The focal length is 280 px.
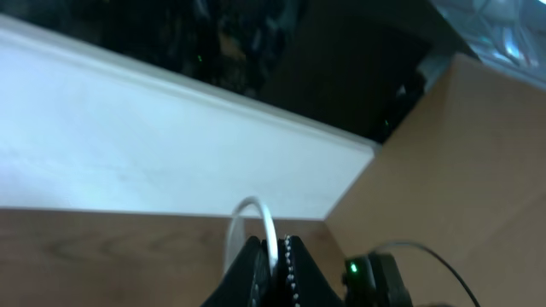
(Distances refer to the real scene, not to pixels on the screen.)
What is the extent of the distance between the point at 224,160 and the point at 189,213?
0.664 feet

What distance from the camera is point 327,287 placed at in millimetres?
62

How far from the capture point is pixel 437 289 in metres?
0.77

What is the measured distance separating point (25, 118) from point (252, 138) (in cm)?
45.1

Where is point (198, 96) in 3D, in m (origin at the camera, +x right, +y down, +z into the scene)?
(-0.165, -0.123, 0.594)

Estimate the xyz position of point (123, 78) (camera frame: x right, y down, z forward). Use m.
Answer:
(-0.282, -0.140, 0.510)

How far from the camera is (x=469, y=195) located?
0.73 meters

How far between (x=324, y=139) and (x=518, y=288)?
1.890ft

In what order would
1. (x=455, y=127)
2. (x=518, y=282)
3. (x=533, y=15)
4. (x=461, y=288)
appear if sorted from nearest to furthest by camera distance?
(x=518, y=282) < (x=461, y=288) < (x=455, y=127) < (x=533, y=15)

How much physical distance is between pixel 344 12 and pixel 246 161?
525 mm

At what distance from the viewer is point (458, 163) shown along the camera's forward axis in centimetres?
76.2

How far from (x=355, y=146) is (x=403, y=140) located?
15.8 centimetres

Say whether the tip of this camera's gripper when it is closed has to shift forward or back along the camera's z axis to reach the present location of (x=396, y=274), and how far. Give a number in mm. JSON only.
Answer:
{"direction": "forward", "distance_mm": 280}

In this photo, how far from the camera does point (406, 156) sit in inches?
35.08

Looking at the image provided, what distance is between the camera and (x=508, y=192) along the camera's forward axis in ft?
2.17

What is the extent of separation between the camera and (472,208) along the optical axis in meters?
0.72

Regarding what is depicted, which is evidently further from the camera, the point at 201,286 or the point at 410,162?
the point at 410,162

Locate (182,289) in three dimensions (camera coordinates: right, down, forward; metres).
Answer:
(-0.211, 0.309, 0.628)

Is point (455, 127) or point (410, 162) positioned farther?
point (410, 162)

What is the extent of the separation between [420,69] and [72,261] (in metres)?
1.09

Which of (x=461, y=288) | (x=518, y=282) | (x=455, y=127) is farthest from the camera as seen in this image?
(x=455, y=127)

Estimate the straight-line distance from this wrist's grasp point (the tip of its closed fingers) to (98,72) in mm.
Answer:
532

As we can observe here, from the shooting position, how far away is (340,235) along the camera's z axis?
1071mm

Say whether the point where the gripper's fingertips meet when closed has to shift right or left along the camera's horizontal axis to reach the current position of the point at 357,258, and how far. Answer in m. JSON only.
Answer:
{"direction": "right", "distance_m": 0.117}

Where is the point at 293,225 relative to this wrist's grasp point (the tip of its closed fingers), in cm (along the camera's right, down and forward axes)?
(7.0, 23.3, 94.1)

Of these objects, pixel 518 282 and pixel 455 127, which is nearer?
pixel 518 282

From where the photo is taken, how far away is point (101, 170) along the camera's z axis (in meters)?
0.60
